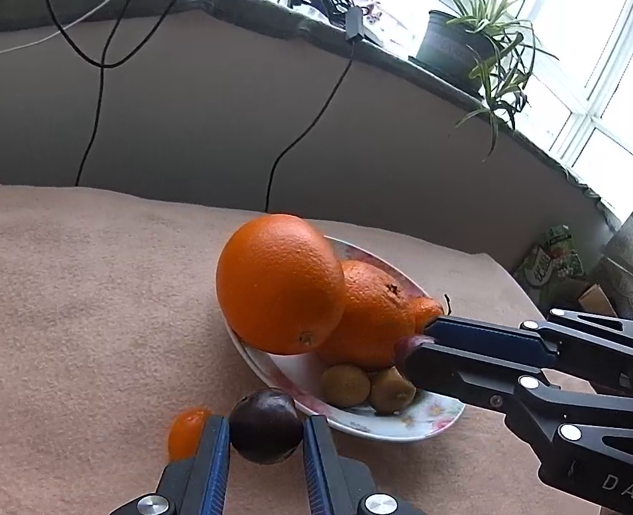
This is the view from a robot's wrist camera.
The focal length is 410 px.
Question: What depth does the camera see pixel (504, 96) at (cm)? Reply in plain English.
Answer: The range from the camera to pixel (504, 96) is 49.8 centimetres.

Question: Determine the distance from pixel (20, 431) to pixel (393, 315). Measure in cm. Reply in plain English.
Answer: The distance of pixel (20, 431) from pixel (393, 315) is about 20.9 centimetres.

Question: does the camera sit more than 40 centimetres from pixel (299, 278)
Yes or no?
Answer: No.

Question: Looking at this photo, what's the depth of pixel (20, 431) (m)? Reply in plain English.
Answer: Pixel (20, 431) sits 0.137 metres from the camera.

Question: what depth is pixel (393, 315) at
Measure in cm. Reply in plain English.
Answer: The z-distance from the camera to pixel (393, 315) is 23.4 centimetres.

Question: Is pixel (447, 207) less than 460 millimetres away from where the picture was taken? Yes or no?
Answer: No.

